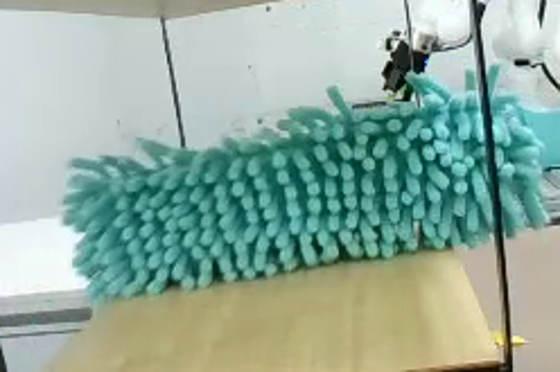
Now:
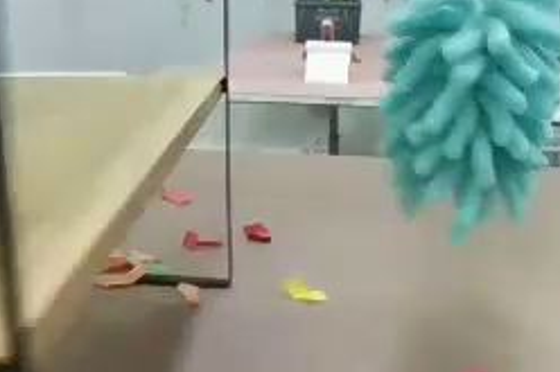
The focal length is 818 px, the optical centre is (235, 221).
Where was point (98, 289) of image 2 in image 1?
out of view
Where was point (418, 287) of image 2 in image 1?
out of view
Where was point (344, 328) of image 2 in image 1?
[546, 362]
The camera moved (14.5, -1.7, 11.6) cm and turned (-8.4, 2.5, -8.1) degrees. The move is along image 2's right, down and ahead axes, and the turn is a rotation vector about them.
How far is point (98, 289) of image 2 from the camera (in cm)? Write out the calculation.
Same point in image 1: out of view, so can't triangulate
Estimated depth ≈ 61.7 cm
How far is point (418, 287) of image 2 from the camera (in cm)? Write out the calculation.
Same point in image 1: out of view, so can't triangulate
Estimated depth ≈ 61.6 cm
